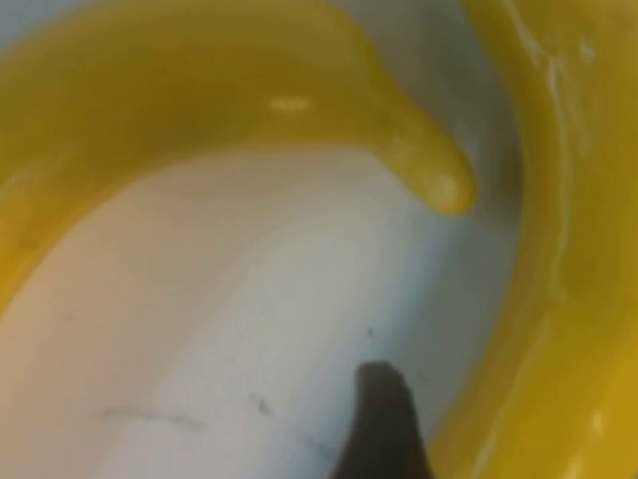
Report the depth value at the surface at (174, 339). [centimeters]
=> 19.8 cm
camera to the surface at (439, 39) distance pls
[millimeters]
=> 192 mm
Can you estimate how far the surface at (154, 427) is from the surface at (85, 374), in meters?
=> 0.022 m
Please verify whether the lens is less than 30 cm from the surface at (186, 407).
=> yep
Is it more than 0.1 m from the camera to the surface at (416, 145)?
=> yep
